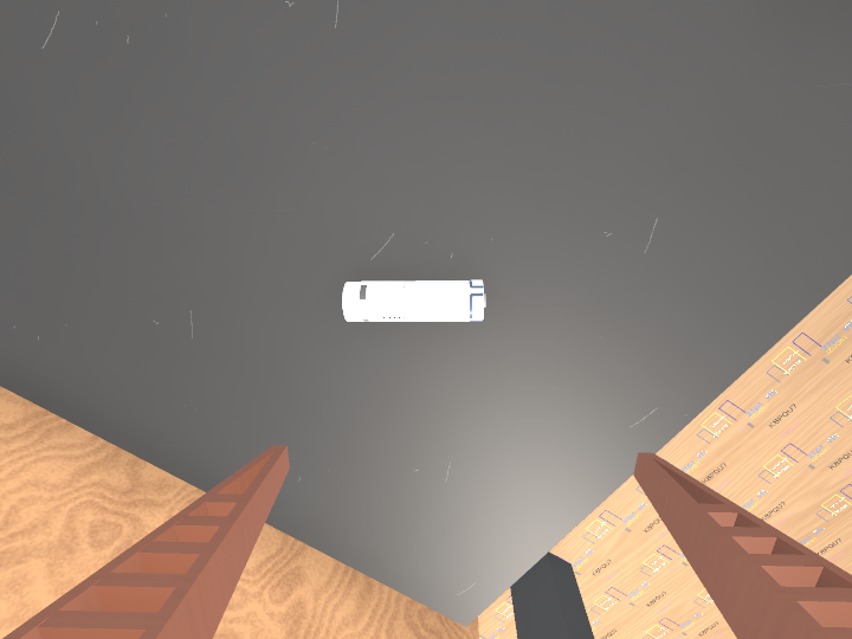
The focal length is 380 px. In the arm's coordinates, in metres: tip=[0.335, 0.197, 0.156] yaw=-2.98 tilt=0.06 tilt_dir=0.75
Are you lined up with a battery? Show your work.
Battery: at (414, 301)
Where the gripper would land: (456, 322)
Error right in the image ~ -0.021 m
Error up in the image ~ 0.018 m
Image right, in the arm's axes = (cos(yaw), sin(yaw)) = (cos(-2.98), sin(-2.98)) = (-0.987, -0.161)
Image up, in the arm's axes = (-sin(yaw), cos(yaw)) = (0.161, -0.987)
Move = error right * image right + error up * image up = -0.021 * (-0.987, -0.161) + 0.018 * (0.161, -0.987) = (0.024, -0.014) m
Target = tip + move = (0.335, 0.197) + (0.024, -0.014) = (0.359, 0.183) m
Length of the move = sqrt(0.024**2 + (-0.014)**2) = 0.028 m
Lined up (within 0.02 m)? 0.028 >= 0.02, so no
